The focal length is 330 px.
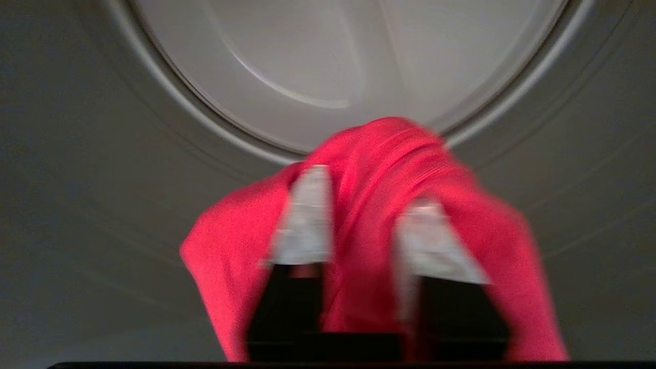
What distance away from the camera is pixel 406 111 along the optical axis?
21.76 inches

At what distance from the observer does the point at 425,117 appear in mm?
552

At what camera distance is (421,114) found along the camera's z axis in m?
0.552
